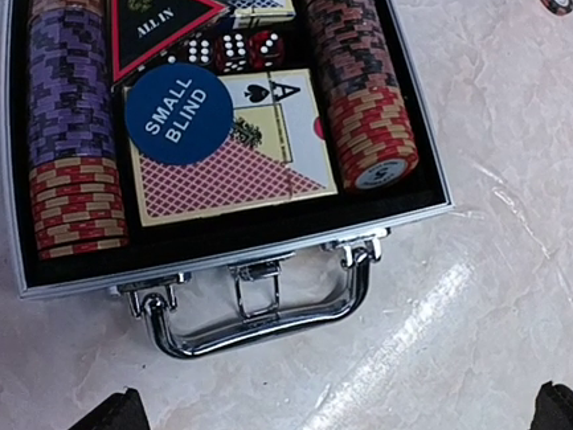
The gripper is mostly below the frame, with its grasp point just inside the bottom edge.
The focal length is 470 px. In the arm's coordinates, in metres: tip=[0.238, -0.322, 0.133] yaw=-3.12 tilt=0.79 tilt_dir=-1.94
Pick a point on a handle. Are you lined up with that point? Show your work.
Handle: at (256, 327)
Going straight down, the gripper lands at: (241, 364)
Error right in the image ≈ 0.006 m
Error up in the image ≈ 0.018 m
Image right, in the arm's axes = (cos(yaw), sin(yaw)) = (cos(-3.12), sin(-3.12)) = (-1.000, -0.022)
Image up, in the arm's axes = (-sin(yaw), cos(yaw)) = (0.022, -1.000)
Move = error right × image right + error up × image up = 0.006 × (-1.000, -0.022) + 0.018 × (0.022, -1.000) = (-0.006, -0.018) m
Target = tip + move = (0.238, -0.322) + (-0.006, -0.018) = (0.232, -0.340) m
Distance to move = √((-0.006)² + (-0.018)²) = 0.019 m
Lined up (within 0.02 m)? 0.019 < 0.02, so yes
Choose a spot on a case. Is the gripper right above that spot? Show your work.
Case: at (249, 242)
Going straight down, the gripper lands at: (241, 364)
Error right in the image ≈ -0.001 m
Error up in the image ≈ 0.054 m
Image right, in the arm's axes = (cos(yaw), sin(yaw)) = (cos(-3.12), sin(-3.12)) = (-1.000, -0.022)
Image up, in the arm's axes = (-sin(yaw), cos(yaw)) = (0.022, -1.000)
Move = error right × image right + error up × image up = -0.001 × (-1.000, -0.022) + 0.054 × (0.022, -1.000) = (0.002, -0.054) m
Target = tip + move = (0.238, -0.322) + (0.002, -0.054) = (0.240, -0.376) m
Distance to move = √(0.002² + (-0.054)²) = 0.054 m
Lined up (within 0.02 m)? 0.054 ≥ 0.02, so no
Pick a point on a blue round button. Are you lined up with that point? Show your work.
Blue round button: at (179, 106)
Going straight down, the gripper lands at: (241, 364)
Error right in the image ≈ -0.035 m
Error up in the image ≈ 0.112 m
Image right, in the arm's axes = (cos(yaw), sin(yaw)) = (cos(-3.12), sin(-3.12)) = (-1.000, -0.022)
Image up, in the arm's axes = (-sin(yaw), cos(yaw)) = (0.022, -1.000)
Move = error right × image right + error up × image up = -0.035 × (-1.000, -0.022) + 0.112 × (0.022, -1.000) = (0.037, -0.111) m
Target = tip + move = (0.238, -0.322) + (0.037, -0.111) = (0.275, -0.433) m
Distance to move = √(0.037² + (-0.111)²) = 0.117 m
Lined up (within 0.02 m)? 0.117 ≥ 0.02, so no
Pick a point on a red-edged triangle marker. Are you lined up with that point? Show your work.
Red-edged triangle marker: at (155, 11)
Going straight down, the gripper lands at: (241, 364)
Error right in the image ≈ -0.052 m
Error up in the image ≈ 0.154 m
Image right, in the arm's axes = (cos(yaw), sin(yaw)) = (cos(-3.12), sin(-3.12)) = (-1.000, -0.022)
Image up, in the arm's axes = (-sin(yaw), cos(yaw)) = (0.022, -1.000)
Move = error right × image right + error up × image up = -0.052 × (-1.000, -0.022) + 0.154 × (0.022, -1.000) = (0.055, -0.153) m
Target = tip + move = (0.238, -0.322) + (0.055, -0.153) = (0.293, -0.475) m
Distance to move = √(0.055² + (-0.153)²) = 0.163 m
Lined up (within 0.02 m)? 0.163 ≥ 0.02, so no
